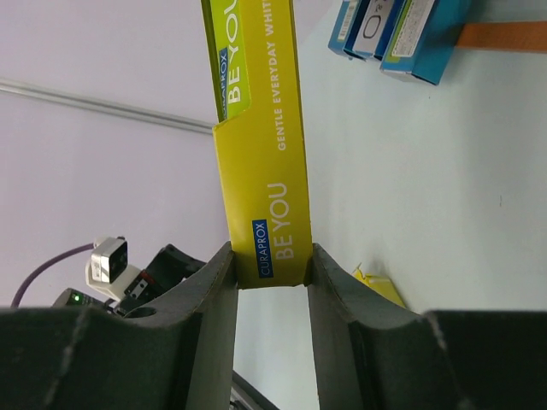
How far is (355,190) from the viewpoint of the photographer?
455 millimetres

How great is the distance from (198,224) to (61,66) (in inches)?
20.58

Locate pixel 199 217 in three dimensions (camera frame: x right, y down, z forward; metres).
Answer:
(-0.236, 0.029, 1.013)

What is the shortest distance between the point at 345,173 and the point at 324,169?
6.5 centimetres

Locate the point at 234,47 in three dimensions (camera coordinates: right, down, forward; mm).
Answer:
(-15, -55, 114)

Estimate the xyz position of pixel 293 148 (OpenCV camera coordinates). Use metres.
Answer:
(0.006, -0.021, 0.115)

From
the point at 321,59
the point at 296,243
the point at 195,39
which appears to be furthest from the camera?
the point at 195,39

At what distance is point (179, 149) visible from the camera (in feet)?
3.38

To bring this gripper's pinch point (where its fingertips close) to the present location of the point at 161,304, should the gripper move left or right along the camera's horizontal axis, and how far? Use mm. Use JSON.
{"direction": "left", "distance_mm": 25}

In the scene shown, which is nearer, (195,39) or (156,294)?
(156,294)

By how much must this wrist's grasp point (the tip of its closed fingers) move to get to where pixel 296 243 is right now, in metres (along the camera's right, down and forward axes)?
(0.008, -0.004, -0.026)

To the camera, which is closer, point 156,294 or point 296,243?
point 296,243

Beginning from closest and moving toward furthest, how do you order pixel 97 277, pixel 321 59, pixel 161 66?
pixel 97 277 → pixel 321 59 → pixel 161 66

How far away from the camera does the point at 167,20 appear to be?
0.62 metres

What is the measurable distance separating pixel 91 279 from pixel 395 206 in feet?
1.19

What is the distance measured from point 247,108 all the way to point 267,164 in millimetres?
20

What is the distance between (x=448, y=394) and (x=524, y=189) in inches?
11.19

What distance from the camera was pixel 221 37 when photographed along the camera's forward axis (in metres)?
0.12

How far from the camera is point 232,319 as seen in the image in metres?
0.10

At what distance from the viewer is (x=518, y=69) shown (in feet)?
0.88

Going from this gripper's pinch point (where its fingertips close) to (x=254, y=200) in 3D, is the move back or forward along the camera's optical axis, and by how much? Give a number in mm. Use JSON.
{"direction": "back", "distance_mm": 29}

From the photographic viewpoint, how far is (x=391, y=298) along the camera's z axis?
0.35 m

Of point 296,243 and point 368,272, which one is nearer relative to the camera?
point 296,243

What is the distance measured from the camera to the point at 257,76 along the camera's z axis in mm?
111

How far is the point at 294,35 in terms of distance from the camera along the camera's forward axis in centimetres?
10.9

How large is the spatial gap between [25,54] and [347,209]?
79.0cm

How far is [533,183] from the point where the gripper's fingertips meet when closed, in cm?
22.0
